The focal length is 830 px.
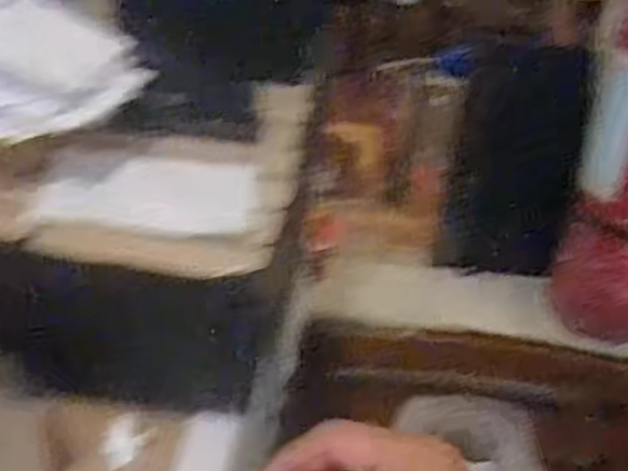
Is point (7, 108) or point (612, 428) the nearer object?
point (7, 108)

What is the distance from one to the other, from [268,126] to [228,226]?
113 mm

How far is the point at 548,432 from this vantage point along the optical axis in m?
1.095

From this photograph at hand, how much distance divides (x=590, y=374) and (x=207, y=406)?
0.695 m

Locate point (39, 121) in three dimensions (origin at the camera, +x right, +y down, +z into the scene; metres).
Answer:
(-0.152, -0.063, 0.471)

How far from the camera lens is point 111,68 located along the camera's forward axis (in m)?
0.509

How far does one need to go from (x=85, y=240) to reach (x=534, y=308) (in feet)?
2.473

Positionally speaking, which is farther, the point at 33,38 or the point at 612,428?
the point at 612,428

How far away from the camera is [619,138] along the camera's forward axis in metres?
0.925

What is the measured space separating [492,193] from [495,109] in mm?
111

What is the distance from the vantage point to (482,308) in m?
1.154

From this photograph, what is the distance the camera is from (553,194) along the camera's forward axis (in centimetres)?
102.3

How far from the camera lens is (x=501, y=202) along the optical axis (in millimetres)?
1093

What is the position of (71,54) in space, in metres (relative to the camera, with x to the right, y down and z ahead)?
(-0.142, -0.106, 0.502)

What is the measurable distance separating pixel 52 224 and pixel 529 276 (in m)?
0.750

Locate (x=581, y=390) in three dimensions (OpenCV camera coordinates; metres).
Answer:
(0.350, 0.204, 1.057)

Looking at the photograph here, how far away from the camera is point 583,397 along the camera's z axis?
105.4cm

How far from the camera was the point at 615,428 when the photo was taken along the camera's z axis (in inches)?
40.40

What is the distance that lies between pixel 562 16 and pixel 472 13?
6.00 inches

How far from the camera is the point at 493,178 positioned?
1.096 metres
